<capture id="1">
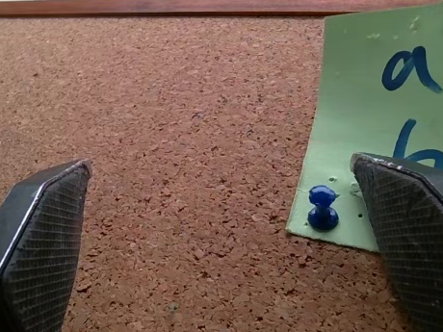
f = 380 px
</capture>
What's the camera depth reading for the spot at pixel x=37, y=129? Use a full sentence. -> The spot at pixel x=37, y=129 has a depth from the camera of 6.0 inches.
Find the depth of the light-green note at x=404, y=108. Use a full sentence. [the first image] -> The light-green note at x=404, y=108 has a depth from the camera of 4.6 inches.
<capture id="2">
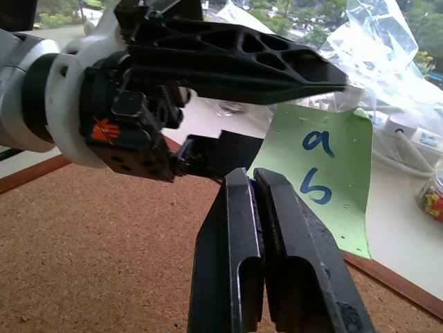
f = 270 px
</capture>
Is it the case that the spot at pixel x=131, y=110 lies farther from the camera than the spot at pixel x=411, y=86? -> no
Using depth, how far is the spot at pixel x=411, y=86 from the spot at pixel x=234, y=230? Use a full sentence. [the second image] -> Measured in 3D, the distance from the spot at pixel x=411, y=86 to the spot at pixel x=234, y=230 is 19.0 inches.
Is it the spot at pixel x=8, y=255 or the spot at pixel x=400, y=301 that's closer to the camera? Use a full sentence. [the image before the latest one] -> Checking the spot at pixel x=8, y=255 against the spot at pixel x=400, y=301, the one with less depth is the spot at pixel x=8, y=255.
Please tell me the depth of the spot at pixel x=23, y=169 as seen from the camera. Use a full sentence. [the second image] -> The spot at pixel x=23, y=169 appears at a camera distance of 10.2 inches.
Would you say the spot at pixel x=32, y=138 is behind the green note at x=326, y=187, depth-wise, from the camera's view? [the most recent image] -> yes
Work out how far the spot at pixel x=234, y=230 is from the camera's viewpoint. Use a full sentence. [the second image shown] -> The spot at pixel x=234, y=230 has a depth from the camera of 2.5 inches.
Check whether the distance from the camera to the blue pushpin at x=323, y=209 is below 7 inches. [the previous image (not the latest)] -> yes
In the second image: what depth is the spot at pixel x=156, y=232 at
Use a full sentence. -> Judging by eye, the spot at pixel x=156, y=232 is 9.0 inches from the camera.
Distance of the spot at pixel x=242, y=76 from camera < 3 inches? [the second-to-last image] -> no
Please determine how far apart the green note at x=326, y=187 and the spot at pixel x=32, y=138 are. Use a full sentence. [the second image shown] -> As the crow flies, the green note at x=326, y=187 to the spot at pixel x=32, y=138 is 5.6 inches.
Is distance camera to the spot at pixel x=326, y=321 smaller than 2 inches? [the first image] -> no
